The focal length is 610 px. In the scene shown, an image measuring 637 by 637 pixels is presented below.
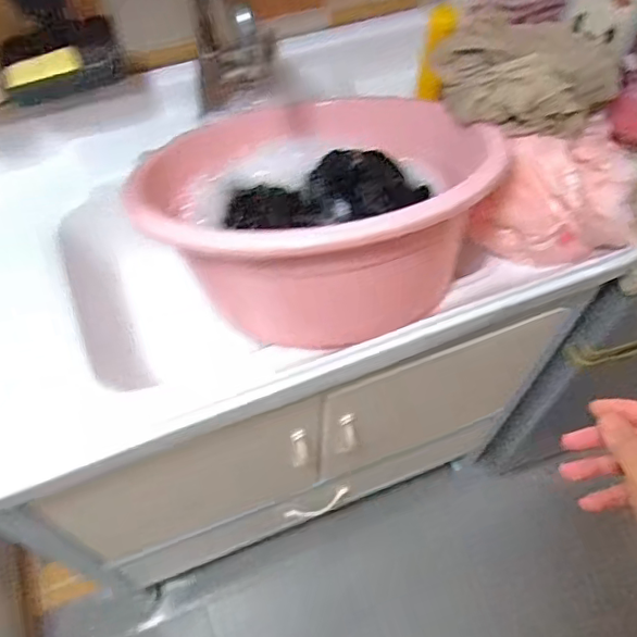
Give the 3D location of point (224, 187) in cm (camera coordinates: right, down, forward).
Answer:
(-12.0, -16.7, 77.5)

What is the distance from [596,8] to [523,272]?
0.304m

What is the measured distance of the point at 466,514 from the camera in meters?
1.165

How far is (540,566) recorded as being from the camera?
3.533ft

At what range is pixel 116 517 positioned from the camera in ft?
3.328

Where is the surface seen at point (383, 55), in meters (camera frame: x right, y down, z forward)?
(0.098, -0.398, 0.922)

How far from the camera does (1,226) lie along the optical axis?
74.1 cm

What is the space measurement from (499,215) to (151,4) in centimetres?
53.1

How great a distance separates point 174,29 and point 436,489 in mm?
924

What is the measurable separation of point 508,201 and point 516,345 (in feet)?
1.352

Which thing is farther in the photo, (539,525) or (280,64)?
(539,525)

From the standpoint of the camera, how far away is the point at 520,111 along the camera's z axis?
25.80 inches

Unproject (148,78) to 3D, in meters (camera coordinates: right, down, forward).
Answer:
(-0.232, -0.327, 0.831)

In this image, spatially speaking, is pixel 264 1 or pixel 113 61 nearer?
pixel 113 61

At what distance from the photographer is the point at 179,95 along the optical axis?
832 millimetres

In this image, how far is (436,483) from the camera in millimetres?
1197

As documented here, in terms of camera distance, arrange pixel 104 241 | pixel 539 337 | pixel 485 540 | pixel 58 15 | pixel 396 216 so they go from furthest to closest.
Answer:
pixel 485 540 → pixel 539 337 → pixel 104 241 → pixel 58 15 → pixel 396 216

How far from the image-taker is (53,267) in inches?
29.68

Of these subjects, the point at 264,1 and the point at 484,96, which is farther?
the point at 264,1

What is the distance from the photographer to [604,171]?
689mm

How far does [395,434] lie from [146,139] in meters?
0.690

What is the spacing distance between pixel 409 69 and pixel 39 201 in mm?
559

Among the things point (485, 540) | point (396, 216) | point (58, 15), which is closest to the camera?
point (396, 216)
